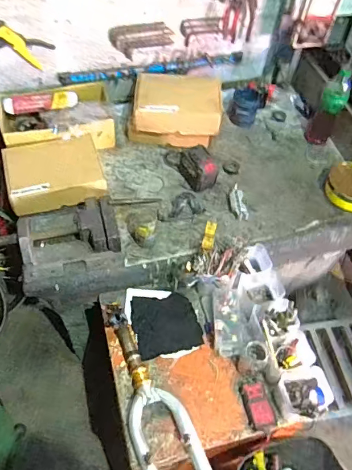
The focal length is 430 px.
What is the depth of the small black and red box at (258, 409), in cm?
101.8
